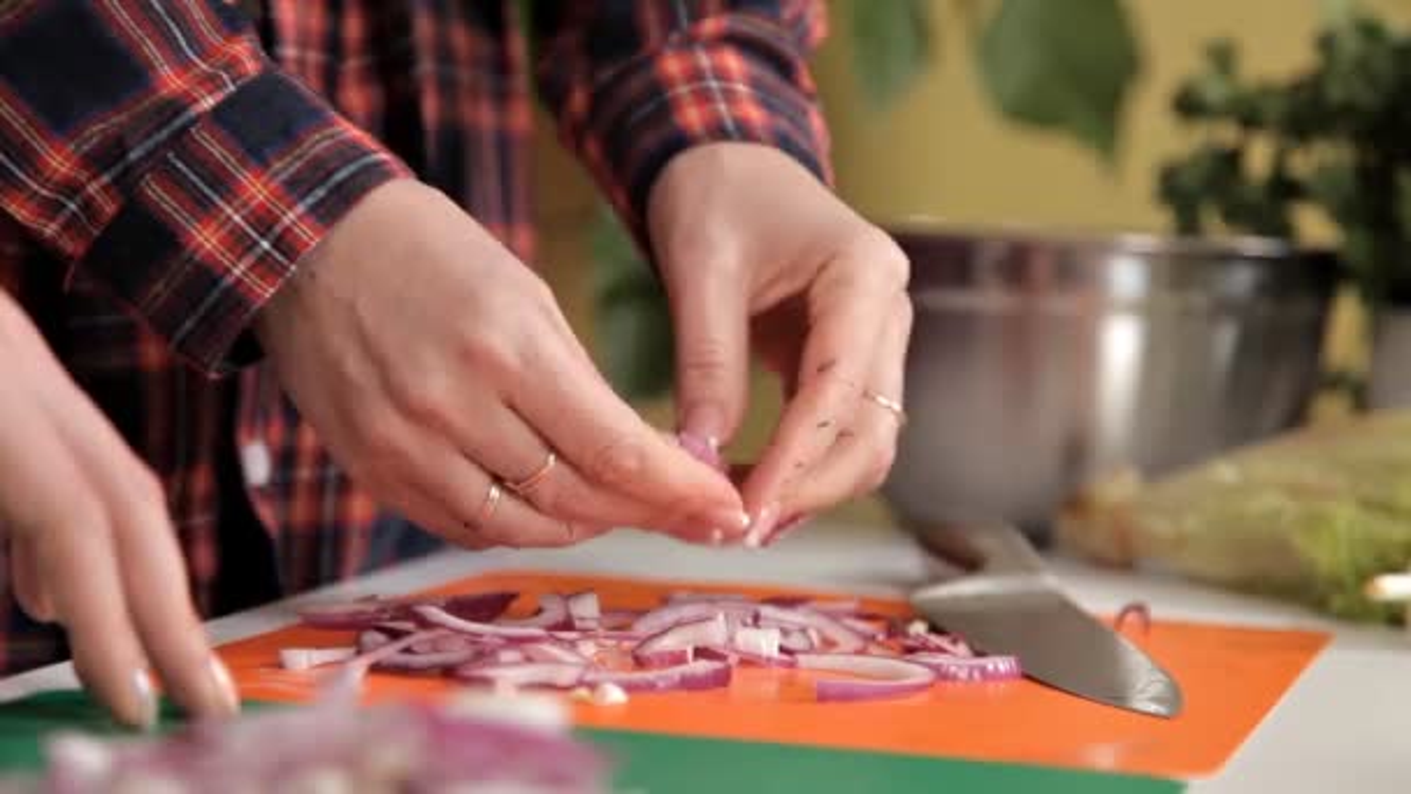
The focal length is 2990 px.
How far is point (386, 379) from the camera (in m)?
1.02
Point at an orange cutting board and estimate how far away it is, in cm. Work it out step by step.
Location: (917, 720)
Edges: (230, 655), (1261, 711)
Apparent size = √((1261 − 230)² + (711 − 655)²) = 1033 px
Real size ≈ 33.6 cm
Depth = focal length × real size ÷ apparent size = 2990 × 33.6 ÷ 1033 = 97.3 cm
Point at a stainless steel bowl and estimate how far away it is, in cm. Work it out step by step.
Location: (1094, 363)
Edges: (908, 405), (1326, 307)
Apparent size = √((1326 − 908)² + (405 − 307)²) = 429 px
Real size ≈ 21.8 cm
Depth = focal length × real size ÷ apparent size = 2990 × 21.8 ÷ 429 = 151.9 cm
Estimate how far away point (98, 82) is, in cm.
104.1
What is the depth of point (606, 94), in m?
1.34
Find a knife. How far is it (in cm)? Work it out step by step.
Location: (1036, 621)
Edges: (913, 528), (1175, 716)
Apparent size = √((1175 − 913)² + (716 − 528)²) = 322 px
Real size ≈ 12.2 cm
Depth = focal length × real size ÷ apparent size = 2990 × 12.2 ÷ 322 = 113.3 cm
